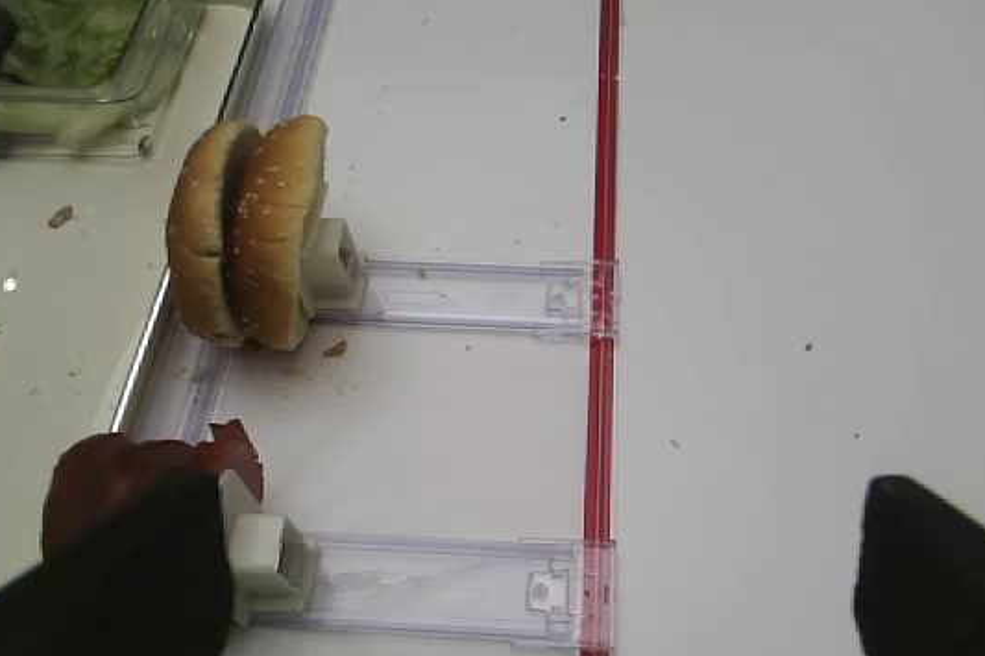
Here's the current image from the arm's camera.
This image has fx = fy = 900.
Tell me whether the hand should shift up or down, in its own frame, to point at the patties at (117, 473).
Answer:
down
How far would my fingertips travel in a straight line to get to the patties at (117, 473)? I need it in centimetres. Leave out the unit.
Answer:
21.8
